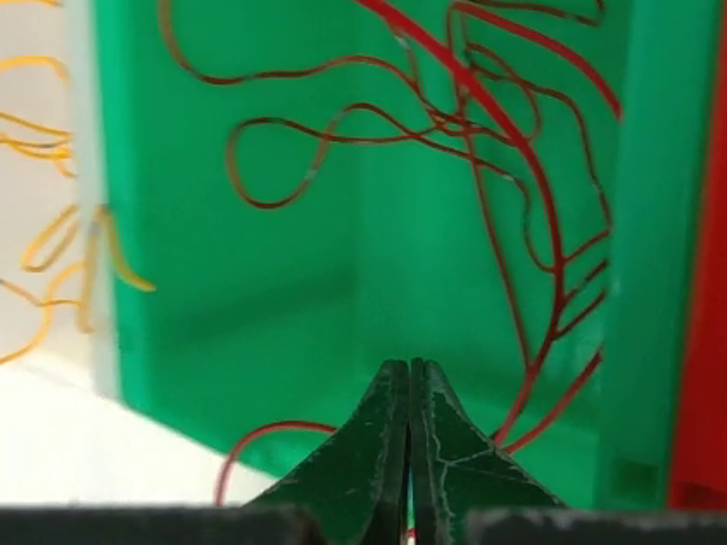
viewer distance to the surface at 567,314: 182 mm
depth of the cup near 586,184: not in view
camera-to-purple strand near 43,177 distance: not in frame
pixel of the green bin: 206,325
